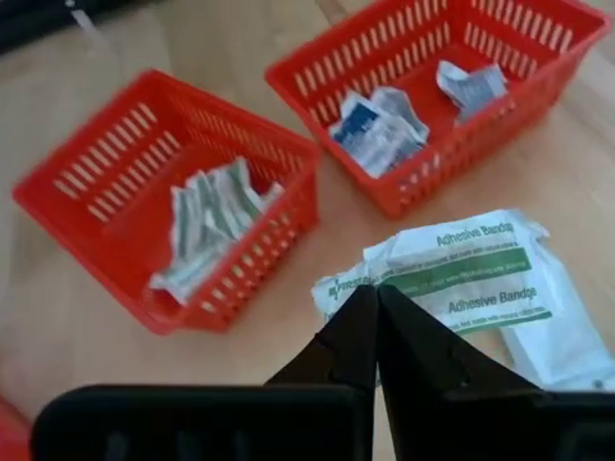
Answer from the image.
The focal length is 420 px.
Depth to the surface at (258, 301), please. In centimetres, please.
roughly 24 cm
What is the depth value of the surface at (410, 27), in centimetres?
roughly 27 cm
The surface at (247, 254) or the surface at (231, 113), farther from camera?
the surface at (231, 113)
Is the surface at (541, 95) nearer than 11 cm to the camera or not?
no
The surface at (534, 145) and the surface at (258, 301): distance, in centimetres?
roughly 19 cm
